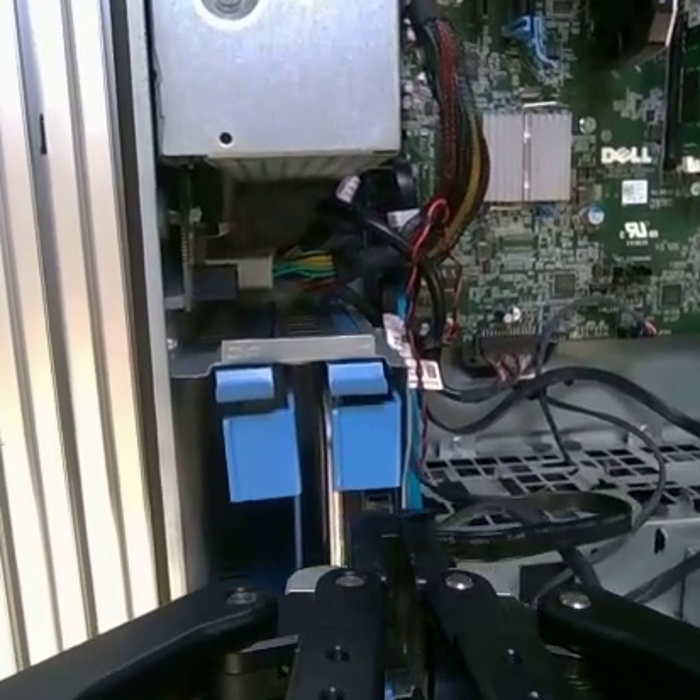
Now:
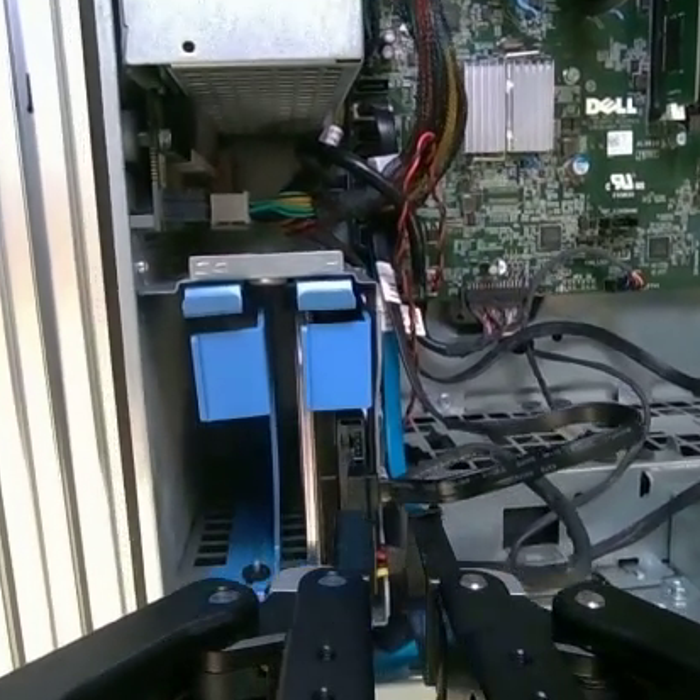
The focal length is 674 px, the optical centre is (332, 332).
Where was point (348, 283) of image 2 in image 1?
[379, 366]
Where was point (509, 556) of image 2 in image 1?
hidden
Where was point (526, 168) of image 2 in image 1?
[541, 216]
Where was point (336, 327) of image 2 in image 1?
[366, 410]
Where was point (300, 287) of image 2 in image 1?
[331, 370]
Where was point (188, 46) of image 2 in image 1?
[226, 138]
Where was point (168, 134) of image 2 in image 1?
[198, 212]
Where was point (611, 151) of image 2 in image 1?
[625, 200]
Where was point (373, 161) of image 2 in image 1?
[393, 217]
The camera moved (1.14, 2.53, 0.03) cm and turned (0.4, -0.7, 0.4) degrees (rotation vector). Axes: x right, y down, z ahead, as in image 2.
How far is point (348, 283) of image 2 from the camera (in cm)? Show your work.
In image 1: (379, 366)
Lens distortion: small
Corrected for the turn = (379, 366) rotated by (-0.4, 0.7, -0.4) degrees = (388, 370)
Parallax in y = 370 - 283 = 87 px
Pixels from centre = 370 - 332 = 38 px
Depth = (focal length * move down - pixels from centre * move ahead) / parallax = (674 * 2.53 - 38 * 0.03) / 87 = (1705.22 - 1.14) / 87 = 1704.08 / 87 = 19.6 cm
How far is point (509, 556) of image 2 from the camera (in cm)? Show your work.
In image 1: hidden, so can't triangulate
Estimated depth ~ 26.6 cm
